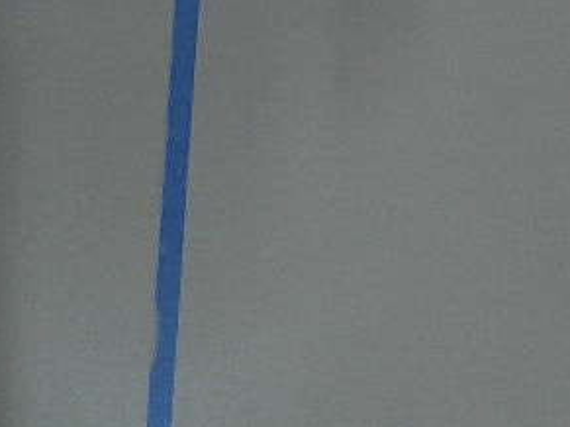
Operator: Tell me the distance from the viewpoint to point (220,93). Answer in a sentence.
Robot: The distance from the camera to point (220,93) comes out to 361 mm.
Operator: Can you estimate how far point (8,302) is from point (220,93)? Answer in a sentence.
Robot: In the real scene, point (220,93) and point (8,302) are separated by 119 mm, point to point.
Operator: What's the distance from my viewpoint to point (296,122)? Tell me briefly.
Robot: The depth at point (296,122) is 367 mm.
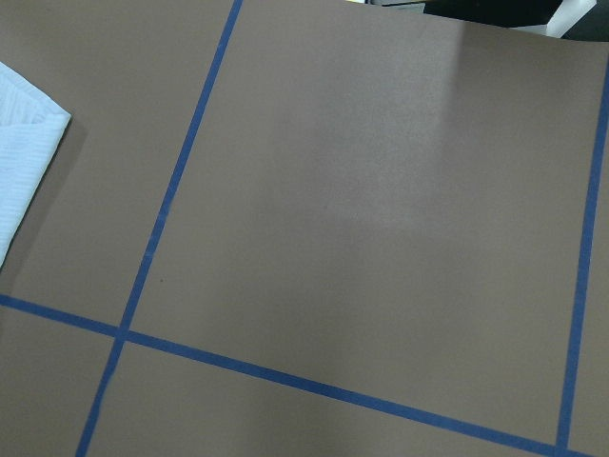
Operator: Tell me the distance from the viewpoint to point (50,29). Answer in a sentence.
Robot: The distance from the camera to point (50,29) comes out to 501 mm.
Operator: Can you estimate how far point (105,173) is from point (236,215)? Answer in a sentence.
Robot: In the real scene, point (236,215) and point (105,173) are separated by 147 mm, point to point.
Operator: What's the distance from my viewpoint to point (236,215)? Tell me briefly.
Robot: The depth at point (236,215) is 435 mm.
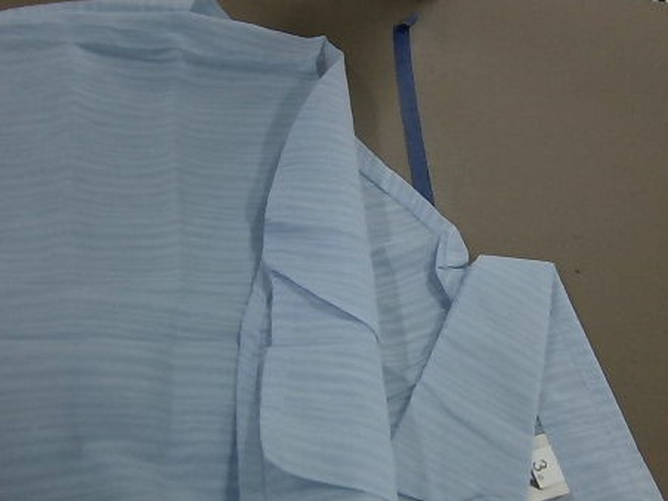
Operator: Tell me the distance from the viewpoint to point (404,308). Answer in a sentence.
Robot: The distance from the camera to point (404,308) comes out to 307 mm.
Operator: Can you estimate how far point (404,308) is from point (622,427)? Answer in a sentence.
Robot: In the real scene, point (622,427) and point (404,308) are separated by 109 mm, point to point.
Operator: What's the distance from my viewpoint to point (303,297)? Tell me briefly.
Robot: The depth at point (303,297) is 295 mm.
